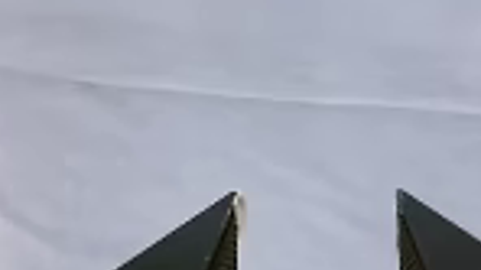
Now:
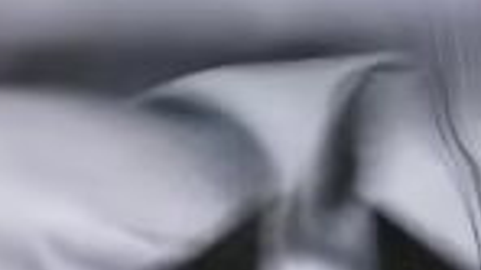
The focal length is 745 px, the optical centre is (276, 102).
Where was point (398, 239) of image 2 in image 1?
on the gripper
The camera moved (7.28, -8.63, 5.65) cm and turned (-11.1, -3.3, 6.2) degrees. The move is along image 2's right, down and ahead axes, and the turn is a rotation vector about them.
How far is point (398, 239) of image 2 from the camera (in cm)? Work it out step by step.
In image 1: it moves with the camera, so can't triangulate
Depth ≈ 14.1 cm
